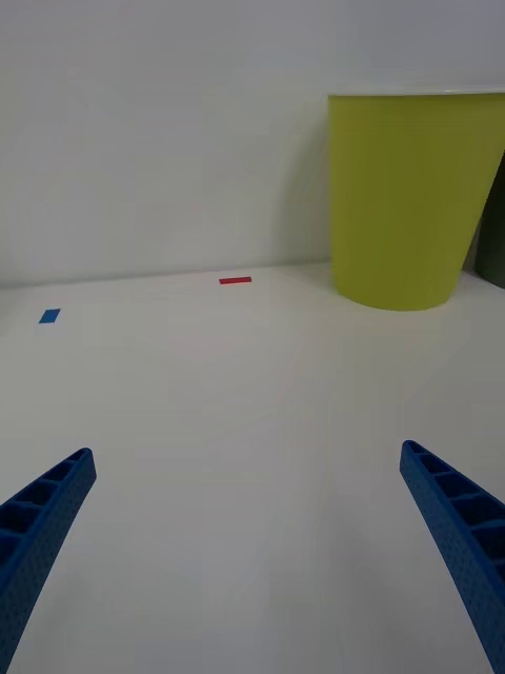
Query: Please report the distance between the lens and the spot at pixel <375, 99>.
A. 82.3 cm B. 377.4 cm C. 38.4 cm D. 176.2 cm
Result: C.
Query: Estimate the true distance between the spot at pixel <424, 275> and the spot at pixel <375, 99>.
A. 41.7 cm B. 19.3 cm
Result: B.
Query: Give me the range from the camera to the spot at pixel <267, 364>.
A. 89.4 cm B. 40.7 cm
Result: B.
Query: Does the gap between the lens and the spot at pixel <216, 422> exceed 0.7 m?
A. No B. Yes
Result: A.
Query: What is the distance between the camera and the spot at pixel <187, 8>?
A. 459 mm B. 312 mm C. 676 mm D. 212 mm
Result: A.
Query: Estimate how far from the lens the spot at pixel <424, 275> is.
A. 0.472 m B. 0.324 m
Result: A.
